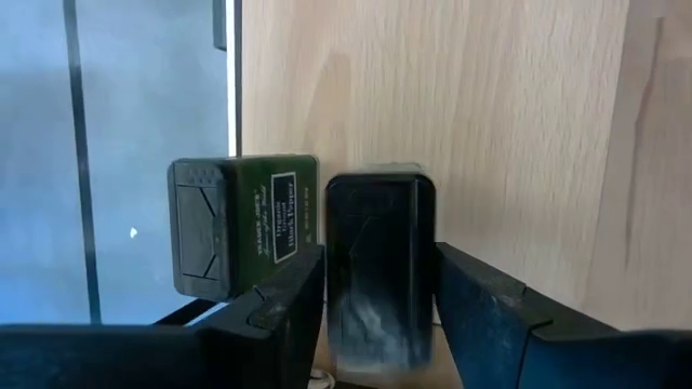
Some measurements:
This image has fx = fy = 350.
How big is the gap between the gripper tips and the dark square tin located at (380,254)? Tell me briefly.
Around 15mm to the dark square tin located at (380,254).
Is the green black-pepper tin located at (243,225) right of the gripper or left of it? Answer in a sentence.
That's left.
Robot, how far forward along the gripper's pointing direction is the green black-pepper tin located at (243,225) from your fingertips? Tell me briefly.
About 29mm.
